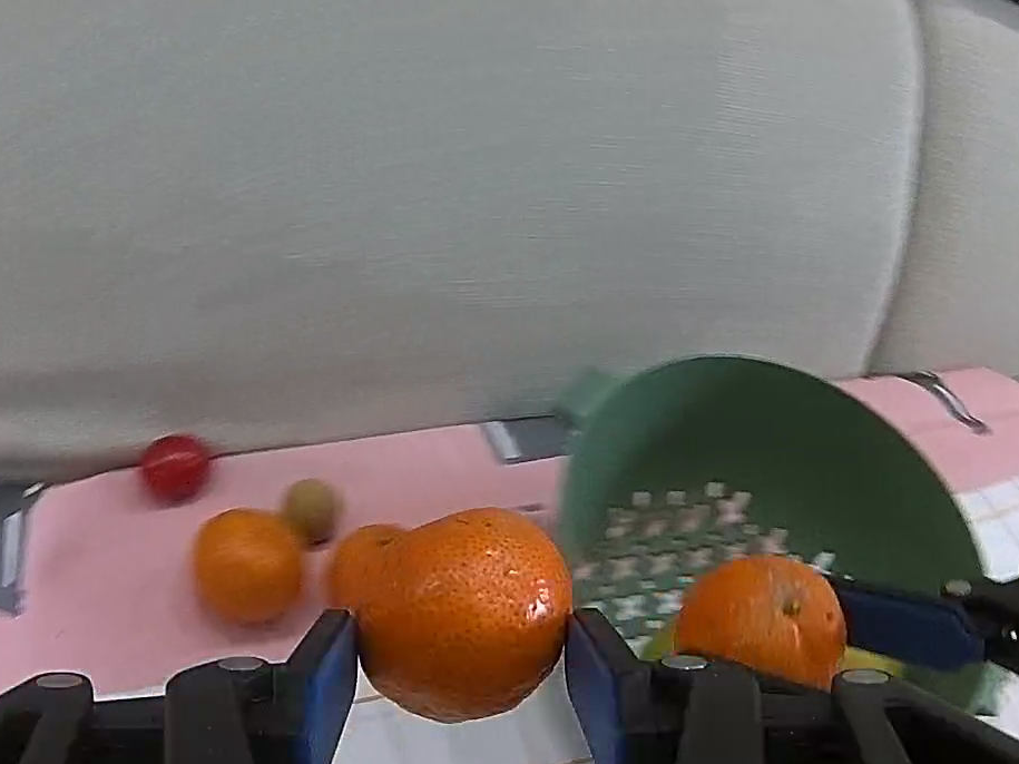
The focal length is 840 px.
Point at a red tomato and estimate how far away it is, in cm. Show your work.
Pixel: (177, 464)
Endpoints: (175, 434), (175, 502)
Span in pixels = 502 - 434 = 68 px
Real span: about 3.1 cm
Depth = focal length * real span / span in pixels = 840 * 3.1 / 68 = 38.3 cm
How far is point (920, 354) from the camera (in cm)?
54.3
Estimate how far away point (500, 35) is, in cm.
35.1
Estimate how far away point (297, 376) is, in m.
0.39
